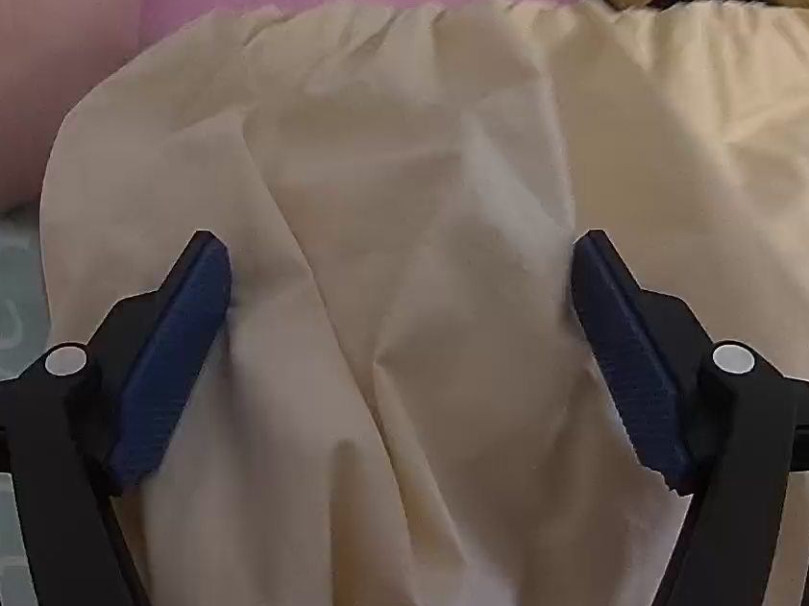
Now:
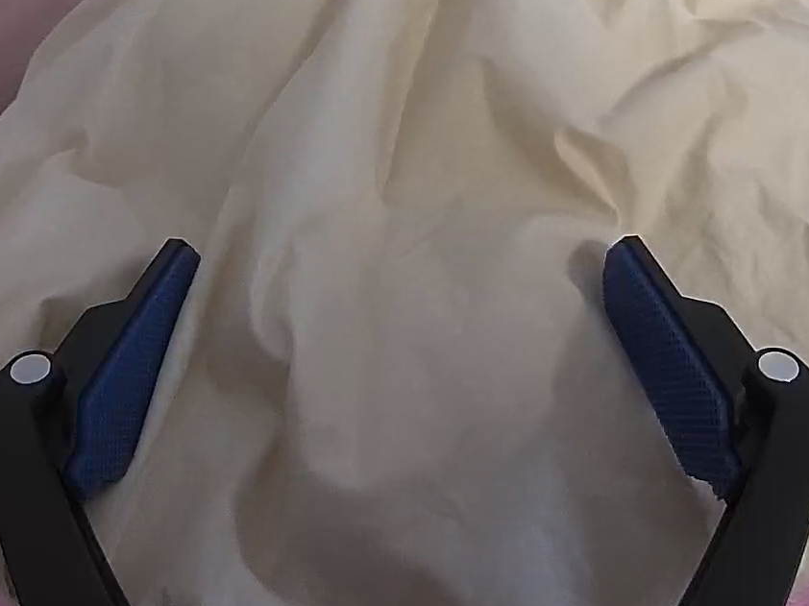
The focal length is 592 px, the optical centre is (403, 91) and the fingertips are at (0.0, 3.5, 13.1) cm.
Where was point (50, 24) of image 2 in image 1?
[78, 87]
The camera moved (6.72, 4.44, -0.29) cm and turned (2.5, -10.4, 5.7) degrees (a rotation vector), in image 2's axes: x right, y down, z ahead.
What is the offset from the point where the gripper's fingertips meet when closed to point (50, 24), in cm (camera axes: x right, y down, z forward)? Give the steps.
In image 1: (78, 87)
Lens distortion: too large to triangulate
Depth by eye ≈ 23.2 cm
Right of the camera ≈ -15.9 cm
Down from the camera ≈ -3.0 cm
Offset = (right, down, depth) − fingertips = (-15.9, -3.0, 23.2) − (0.0, 3.5, 13.1) = (-15.9, -6.5, 10.1) cm
Between the fingers? no
